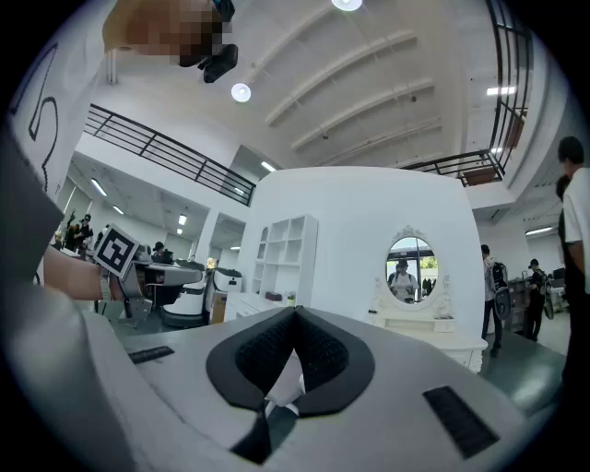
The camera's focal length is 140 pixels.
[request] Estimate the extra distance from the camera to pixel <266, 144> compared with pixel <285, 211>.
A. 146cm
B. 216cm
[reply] B
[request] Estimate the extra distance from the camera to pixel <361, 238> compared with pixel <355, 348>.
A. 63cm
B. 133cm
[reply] B
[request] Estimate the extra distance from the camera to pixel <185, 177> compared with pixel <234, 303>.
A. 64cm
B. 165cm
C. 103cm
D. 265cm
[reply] C
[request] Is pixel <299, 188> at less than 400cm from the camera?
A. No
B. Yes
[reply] B
